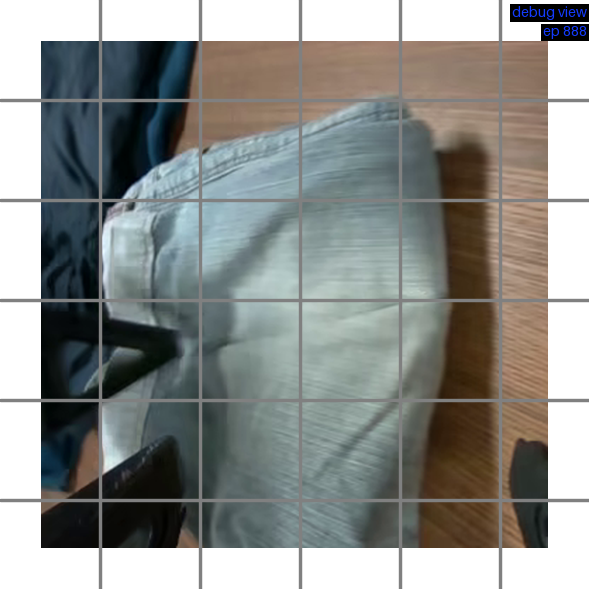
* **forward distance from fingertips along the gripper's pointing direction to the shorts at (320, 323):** 11.2cm
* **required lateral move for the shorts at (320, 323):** left
